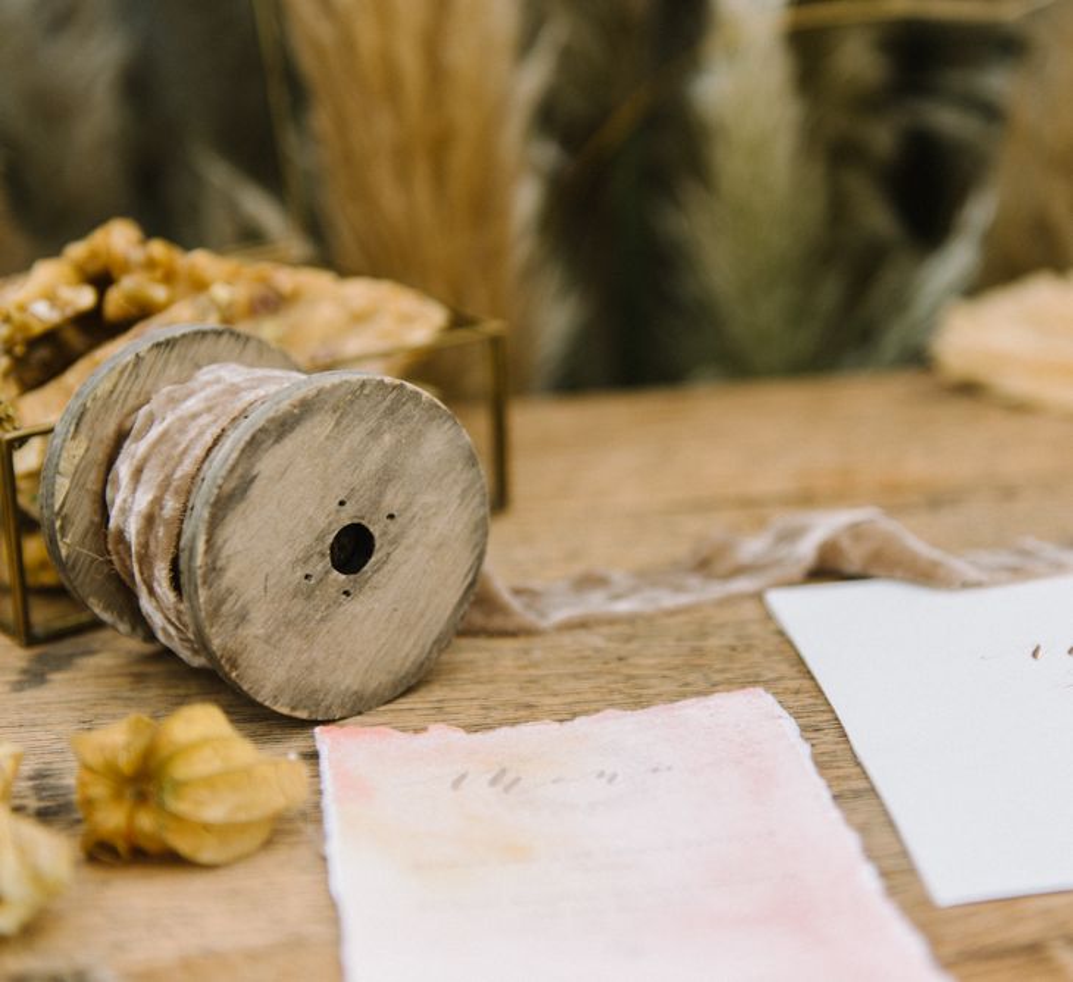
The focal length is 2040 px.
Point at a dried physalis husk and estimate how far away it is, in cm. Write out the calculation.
Pixel: (180, 788)
Edges: (80, 782), (303, 794)
Size in the image = sqrt((303 - 80)^2 + (794 - 782)^2) = 223 px
Actual size: about 3.9 cm
Depth = focal length * actual size / size in the image = 2040 * 3.9 / 223 = 35.7 cm
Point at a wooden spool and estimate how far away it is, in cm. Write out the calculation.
Pixel: (288, 525)
Edges: (55, 432), (469, 596)
Size in the image = sqrt((469 - 55)^2 + (596 - 432)^2) = 445 px
Actual size: about 8.5 cm
Depth = focal length * actual size / size in the image = 2040 * 8.5 / 445 = 39.0 cm
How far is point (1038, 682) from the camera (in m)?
0.405
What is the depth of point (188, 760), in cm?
35.3
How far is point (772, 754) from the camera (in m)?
0.382
